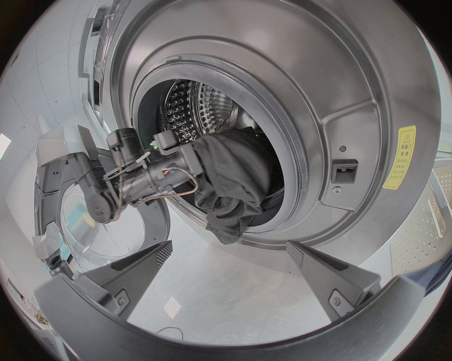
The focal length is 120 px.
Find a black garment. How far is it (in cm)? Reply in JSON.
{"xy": [234, 184], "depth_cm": 17.1}
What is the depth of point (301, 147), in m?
0.087
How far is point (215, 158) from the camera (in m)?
0.168
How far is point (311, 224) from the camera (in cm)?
13.7
